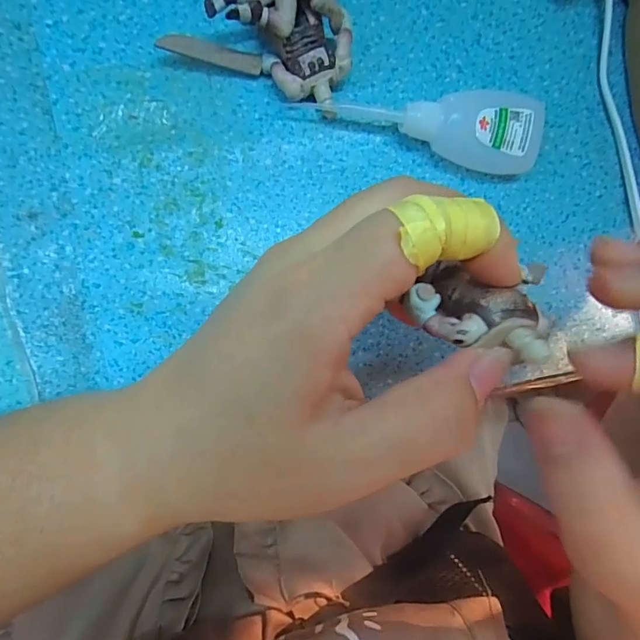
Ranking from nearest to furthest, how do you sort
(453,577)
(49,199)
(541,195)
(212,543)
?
(49,199) → (541,195) → (453,577) → (212,543)

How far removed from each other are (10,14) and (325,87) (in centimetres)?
13.8

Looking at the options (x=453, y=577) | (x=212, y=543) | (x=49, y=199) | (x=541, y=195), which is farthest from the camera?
(x=212, y=543)

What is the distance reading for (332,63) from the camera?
0.646 feet

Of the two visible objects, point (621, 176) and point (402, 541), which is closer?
point (621, 176)

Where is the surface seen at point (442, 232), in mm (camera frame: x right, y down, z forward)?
(30, -22, 110)

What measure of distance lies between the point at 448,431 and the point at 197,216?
0.148 m

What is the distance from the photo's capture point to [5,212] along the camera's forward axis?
187 mm

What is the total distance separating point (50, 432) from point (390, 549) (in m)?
0.285

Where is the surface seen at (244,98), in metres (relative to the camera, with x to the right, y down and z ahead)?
(-0.035, -0.103, 0.206)

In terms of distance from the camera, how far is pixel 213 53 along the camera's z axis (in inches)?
7.72

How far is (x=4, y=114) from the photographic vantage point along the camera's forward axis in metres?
0.189

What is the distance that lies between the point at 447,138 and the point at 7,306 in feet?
0.679

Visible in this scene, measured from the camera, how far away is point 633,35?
0.229 m

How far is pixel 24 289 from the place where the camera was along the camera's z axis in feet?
0.620

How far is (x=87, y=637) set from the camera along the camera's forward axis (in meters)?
0.283

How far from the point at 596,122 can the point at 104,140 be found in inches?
9.59

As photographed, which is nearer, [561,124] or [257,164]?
[257,164]

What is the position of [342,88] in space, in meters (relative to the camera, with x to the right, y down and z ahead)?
(0.011, -0.111, 0.214)

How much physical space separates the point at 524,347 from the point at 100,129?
19.3 centimetres

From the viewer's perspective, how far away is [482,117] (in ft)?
0.662

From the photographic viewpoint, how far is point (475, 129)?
0.202 metres

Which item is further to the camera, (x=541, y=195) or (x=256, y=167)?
(x=541, y=195)
